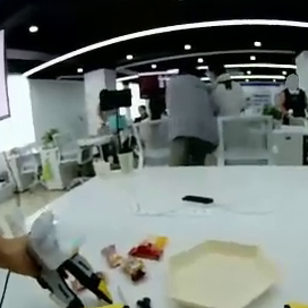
What depth does the camera see pixel (92,240) at? Roughly is fine.
In camera coordinates, pixel (92,240) has a depth of 0.6 m.
What depth does the camera see the tray located at (223,275) at? Roughly is fine.
In camera coordinates, the tray located at (223,275) has a depth of 0.4 m.
What depth does the camera see pixel (244,60) at? Roughly is fine.
In camera coordinates, pixel (244,60) has a depth of 5.1 m.
What depth does the camera see pixel (122,249) at? Roughly is fine.
In camera coordinates, pixel (122,249) has a depth of 0.6 m.
What depth does the camera see pixel (35,244) at? Roughly is fine.
In camera coordinates, pixel (35,244) has a depth of 0.3 m.
What depth does the camera see pixel (102,79) at? Roughly is fine.
In camera coordinates, pixel (102,79) has a depth of 5.9 m.
distance from pixel (86,70) to pixel (117,80)? Roughly is fine.
Pixel (86,70) and pixel (117,80) are 0.9 m apart.
Is the gap between the camera and pixel (117,80) smaller than 5 m?
no
